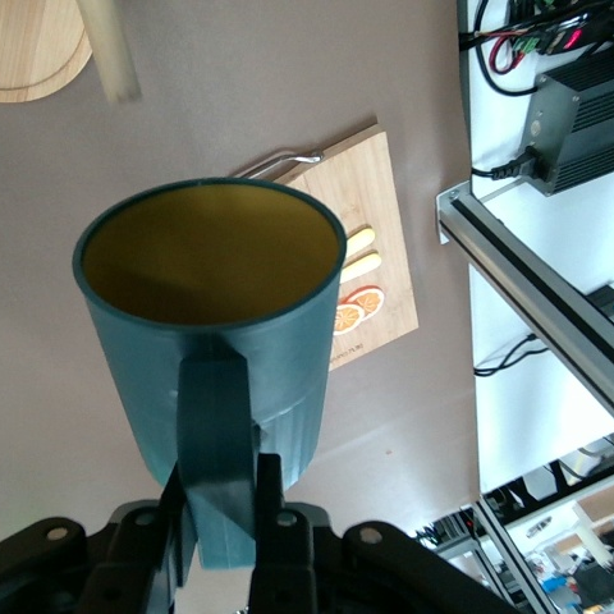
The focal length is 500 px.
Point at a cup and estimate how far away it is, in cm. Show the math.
Position in the image: (207, 278)
Endpoints: (182, 182), (293, 482)
Apparent size = √((293 - 182)² + (482 - 182)²) = 320 px
Real size ≈ 11.6 cm
Distance from the camera = focal length × real size / apparent size = 500 × 11.6 / 320 = 18.1 cm
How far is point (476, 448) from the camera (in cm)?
117.6
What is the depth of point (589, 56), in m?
0.486
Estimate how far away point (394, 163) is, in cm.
49.9
